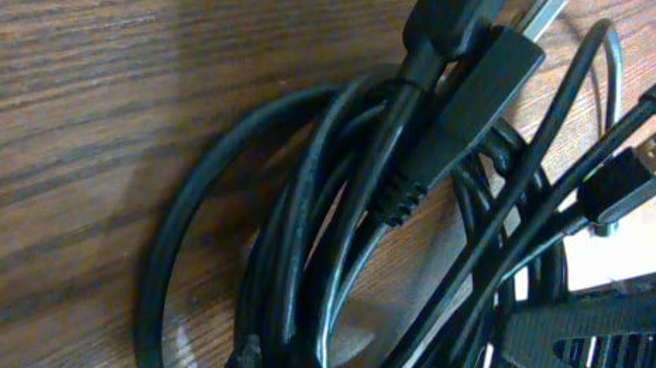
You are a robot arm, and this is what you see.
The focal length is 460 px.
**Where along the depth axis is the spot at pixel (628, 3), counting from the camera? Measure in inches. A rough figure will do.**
10 inches

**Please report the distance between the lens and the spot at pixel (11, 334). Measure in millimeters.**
76 millimeters

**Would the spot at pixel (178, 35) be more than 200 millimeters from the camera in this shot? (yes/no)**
No

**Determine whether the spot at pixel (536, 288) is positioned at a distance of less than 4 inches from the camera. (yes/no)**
No

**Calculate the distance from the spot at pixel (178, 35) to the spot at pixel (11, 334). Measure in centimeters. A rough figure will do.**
6 centimeters

